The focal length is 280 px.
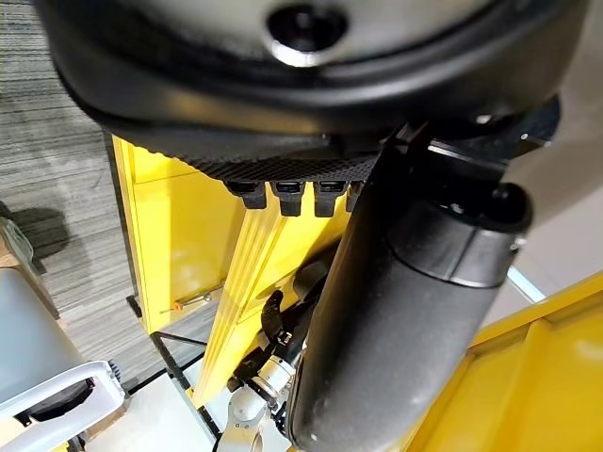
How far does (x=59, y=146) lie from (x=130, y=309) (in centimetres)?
90.6

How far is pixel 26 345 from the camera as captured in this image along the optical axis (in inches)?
20.09

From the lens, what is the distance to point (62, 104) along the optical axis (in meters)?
0.62

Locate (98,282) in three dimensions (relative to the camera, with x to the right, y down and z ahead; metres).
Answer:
(-0.814, 0.164, 1.077)

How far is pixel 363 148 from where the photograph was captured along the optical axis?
0.06m

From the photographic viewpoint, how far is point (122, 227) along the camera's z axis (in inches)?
37.85

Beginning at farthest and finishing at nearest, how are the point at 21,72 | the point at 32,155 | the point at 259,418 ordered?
the point at 32,155
the point at 21,72
the point at 259,418

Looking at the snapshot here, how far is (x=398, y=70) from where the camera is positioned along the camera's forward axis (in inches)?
1.68

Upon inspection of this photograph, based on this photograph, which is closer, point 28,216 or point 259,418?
point 259,418

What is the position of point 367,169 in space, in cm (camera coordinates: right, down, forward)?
(1.7, -2.2, 9.0)

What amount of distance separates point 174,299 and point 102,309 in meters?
0.37

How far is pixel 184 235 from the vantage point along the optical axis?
0.86m

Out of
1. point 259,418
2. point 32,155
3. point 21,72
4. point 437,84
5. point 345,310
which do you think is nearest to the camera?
point 437,84

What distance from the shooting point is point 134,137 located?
0.06m

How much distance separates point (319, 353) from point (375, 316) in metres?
0.03

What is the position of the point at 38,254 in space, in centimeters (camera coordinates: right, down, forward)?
(-80.9, 4.7, 83.2)

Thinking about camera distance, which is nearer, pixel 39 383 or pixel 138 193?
pixel 39 383

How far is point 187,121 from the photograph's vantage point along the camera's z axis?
0.167ft

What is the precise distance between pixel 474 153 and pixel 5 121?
2.864ft

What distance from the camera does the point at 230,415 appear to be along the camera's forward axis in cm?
45.0

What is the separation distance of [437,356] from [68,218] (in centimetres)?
105.2

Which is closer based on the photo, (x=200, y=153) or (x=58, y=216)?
(x=200, y=153)

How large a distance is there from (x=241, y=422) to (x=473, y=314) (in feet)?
1.60
